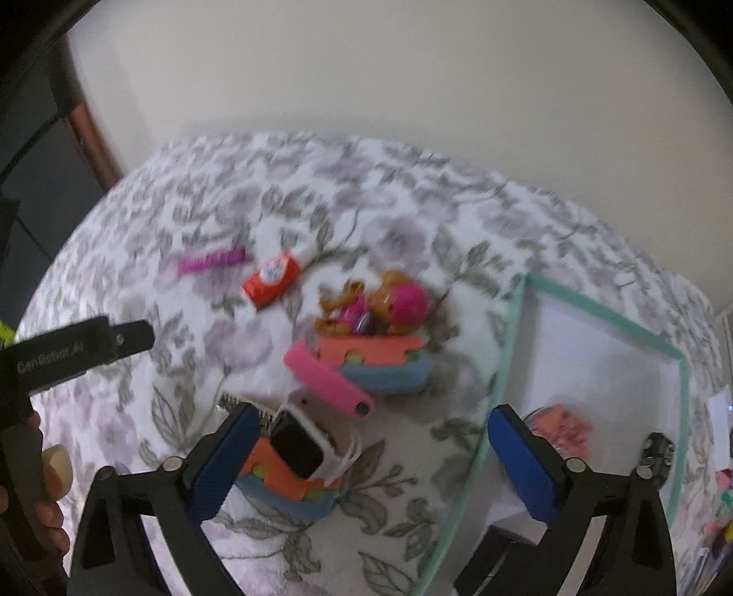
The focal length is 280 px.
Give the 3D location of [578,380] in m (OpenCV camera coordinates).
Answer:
(0.170, 0.048, 0.183)

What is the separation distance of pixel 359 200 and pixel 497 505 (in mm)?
308

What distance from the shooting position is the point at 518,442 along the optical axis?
81mm

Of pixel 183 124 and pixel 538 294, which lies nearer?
pixel 538 294

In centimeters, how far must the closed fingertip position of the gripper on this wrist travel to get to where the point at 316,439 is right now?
3.7

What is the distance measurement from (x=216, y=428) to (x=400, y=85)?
450 mm

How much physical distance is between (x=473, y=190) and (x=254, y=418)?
0.32 meters

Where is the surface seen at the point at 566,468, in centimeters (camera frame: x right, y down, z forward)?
(5.9, 4.4, 6.2)

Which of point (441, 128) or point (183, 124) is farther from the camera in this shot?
point (183, 124)

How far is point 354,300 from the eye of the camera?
0.20 m

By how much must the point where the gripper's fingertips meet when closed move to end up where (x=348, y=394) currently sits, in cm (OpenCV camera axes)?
(-1.4, 0.2, 1.9)

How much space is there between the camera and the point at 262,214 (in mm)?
285

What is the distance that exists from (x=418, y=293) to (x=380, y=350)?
48mm

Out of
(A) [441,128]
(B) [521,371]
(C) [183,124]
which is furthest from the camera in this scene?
(C) [183,124]

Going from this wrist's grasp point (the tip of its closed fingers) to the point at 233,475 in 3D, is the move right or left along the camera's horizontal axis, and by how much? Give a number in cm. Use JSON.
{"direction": "left", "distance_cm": 5.0}

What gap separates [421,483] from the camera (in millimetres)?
161

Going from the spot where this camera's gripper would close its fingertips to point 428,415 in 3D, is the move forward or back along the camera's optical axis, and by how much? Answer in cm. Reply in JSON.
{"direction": "forward", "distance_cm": 5.4}

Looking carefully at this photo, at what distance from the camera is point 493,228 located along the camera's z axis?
0.861 feet

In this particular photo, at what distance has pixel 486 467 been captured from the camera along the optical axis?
161mm

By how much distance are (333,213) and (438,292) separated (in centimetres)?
13.8

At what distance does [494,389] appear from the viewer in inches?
7.32

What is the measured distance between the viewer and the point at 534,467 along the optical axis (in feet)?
0.23

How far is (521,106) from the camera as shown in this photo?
0.24m

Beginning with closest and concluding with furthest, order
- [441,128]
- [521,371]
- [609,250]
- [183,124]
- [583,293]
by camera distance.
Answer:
[521,371], [583,293], [609,250], [441,128], [183,124]

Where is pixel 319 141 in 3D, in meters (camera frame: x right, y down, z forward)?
(-0.081, -0.279, 0.364)

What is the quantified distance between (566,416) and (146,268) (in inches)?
17.36
